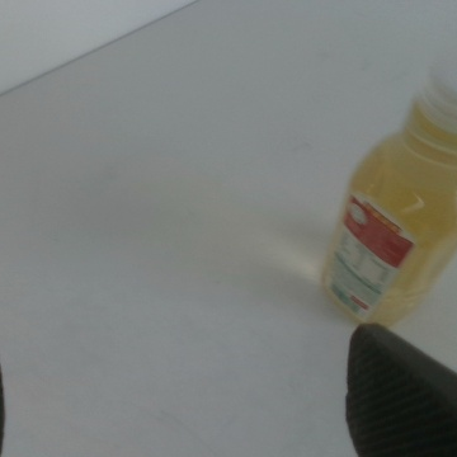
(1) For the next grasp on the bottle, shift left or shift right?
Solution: Right, judging by the image.
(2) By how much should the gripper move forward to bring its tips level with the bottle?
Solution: Approx. 15.9 cm.
